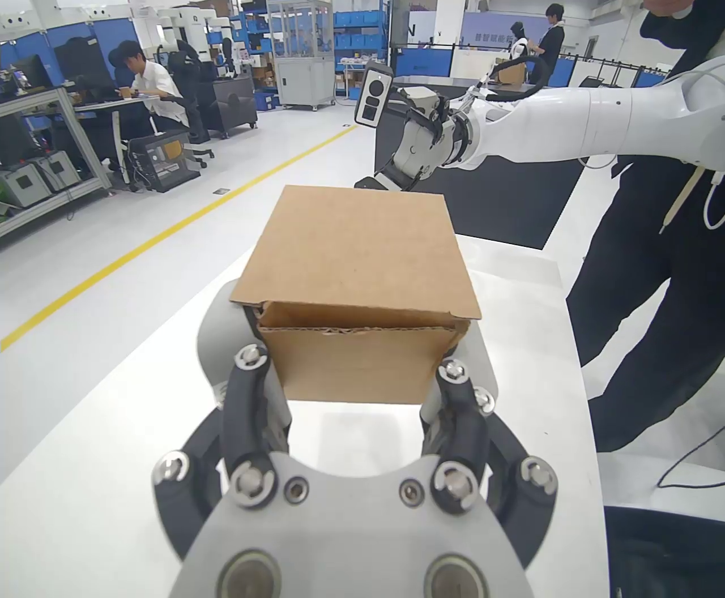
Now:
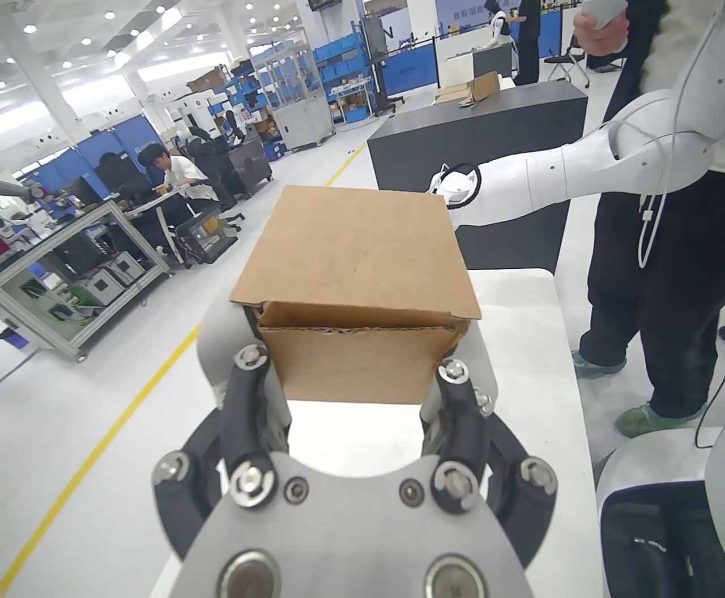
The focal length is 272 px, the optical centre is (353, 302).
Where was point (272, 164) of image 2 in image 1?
[259, 113]
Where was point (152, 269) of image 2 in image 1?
[89, 180]
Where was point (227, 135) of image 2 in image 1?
[218, 65]
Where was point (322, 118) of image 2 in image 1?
[325, 84]
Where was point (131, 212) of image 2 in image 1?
[82, 109]
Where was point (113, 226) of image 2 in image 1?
[58, 122]
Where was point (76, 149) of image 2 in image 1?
[43, 34]
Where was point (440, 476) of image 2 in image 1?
on the gripper
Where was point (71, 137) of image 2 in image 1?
[43, 25]
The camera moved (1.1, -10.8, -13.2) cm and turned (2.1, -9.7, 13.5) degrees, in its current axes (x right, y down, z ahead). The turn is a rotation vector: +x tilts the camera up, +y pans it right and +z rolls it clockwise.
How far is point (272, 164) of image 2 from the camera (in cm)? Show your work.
In image 1: (259, 113)
Lens distortion: small
Without the rotation = (259, 113) rotated by (-2.1, 9.7, -13.5) degrees = (273, 157)
Disparity in y = 157 - 164 = -7 px, too small to triangulate
Depth by eye ≈ 557.0 cm
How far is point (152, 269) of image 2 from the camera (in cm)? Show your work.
In image 1: (89, 180)
Lens distortion: too large to triangulate
Depth by eye ≈ 275.8 cm
